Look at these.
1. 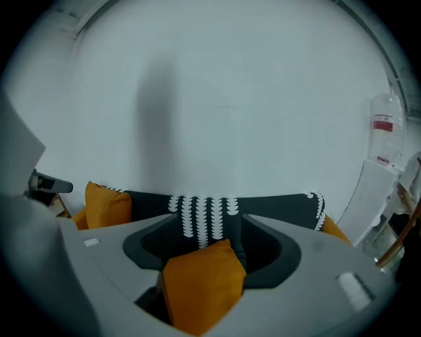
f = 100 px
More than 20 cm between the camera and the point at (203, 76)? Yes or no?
yes
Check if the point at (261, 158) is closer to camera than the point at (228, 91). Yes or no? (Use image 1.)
no
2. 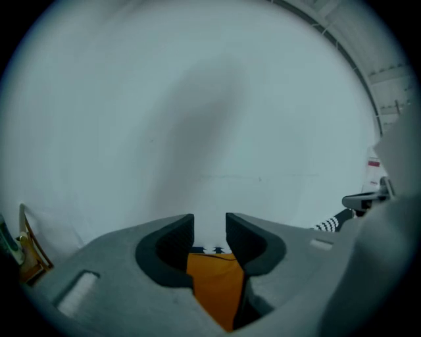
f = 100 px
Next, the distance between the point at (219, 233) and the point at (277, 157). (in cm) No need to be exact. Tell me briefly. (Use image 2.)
34 cm
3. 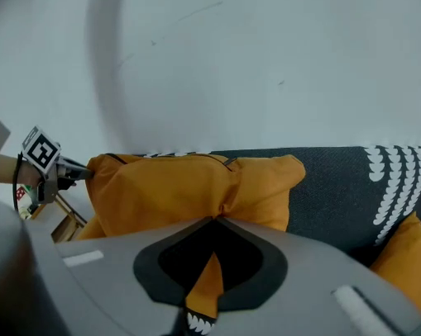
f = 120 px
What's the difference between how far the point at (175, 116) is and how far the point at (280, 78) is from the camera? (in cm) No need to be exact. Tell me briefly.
By about 12 cm.
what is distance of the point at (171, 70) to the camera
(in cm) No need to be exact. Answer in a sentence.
It's roughly 21 cm from the lens.
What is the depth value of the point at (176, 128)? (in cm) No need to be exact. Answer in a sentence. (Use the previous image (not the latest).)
Its depth is about 27 cm.
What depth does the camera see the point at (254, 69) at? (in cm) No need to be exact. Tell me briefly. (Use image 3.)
17 cm, roughly.
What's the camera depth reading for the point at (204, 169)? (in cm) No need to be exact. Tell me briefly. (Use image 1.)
Roughly 41 cm.
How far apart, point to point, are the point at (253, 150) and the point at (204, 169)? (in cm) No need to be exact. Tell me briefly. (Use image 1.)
Looks like 21 cm.
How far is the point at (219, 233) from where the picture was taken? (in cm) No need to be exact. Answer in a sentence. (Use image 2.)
I'd estimate 32 cm.
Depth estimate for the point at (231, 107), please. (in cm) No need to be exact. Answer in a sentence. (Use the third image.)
The depth is 22 cm.
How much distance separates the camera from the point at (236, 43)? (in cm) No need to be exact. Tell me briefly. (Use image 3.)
15 cm from the camera.
